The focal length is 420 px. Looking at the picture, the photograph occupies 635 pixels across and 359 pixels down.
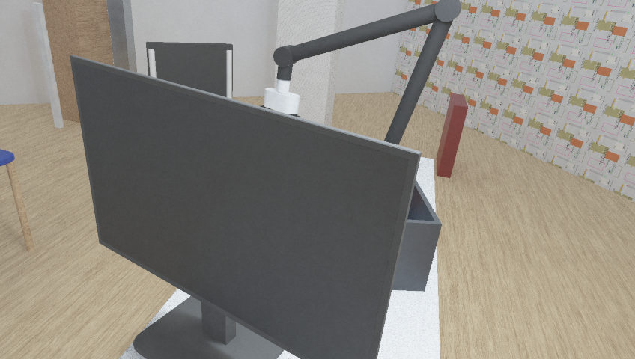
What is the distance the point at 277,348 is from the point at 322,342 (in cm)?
17.9

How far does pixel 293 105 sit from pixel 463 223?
60.69 inches

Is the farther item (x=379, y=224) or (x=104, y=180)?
(x=104, y=180)

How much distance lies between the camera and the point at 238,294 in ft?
2.080

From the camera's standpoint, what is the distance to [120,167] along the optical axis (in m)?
0.686

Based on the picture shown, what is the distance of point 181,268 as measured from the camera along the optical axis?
2.267 ft

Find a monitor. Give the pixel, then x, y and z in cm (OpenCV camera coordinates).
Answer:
(244,218), at (-9.9, 5.2, 57.1)

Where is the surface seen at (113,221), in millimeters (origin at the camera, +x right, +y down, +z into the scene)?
(-366, 74, 754)

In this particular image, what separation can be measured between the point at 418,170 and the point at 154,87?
1103mm

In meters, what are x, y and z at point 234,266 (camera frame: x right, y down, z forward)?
(-0.121, 0.128, 0.617)

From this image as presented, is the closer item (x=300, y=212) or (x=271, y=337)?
(x=300, y=212)

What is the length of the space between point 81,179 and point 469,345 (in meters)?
2.255

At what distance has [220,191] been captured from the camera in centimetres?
57.8

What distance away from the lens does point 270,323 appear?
0.617 meters

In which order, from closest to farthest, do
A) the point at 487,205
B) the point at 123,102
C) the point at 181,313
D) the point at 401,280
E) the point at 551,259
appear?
the point at 123,102 < the point at 181,313 < the point at 401,280 < the point at 551,259 < the point at 487,205

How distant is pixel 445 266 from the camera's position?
2.038m

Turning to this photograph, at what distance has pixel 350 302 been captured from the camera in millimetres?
522

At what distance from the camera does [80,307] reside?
5.213 ft
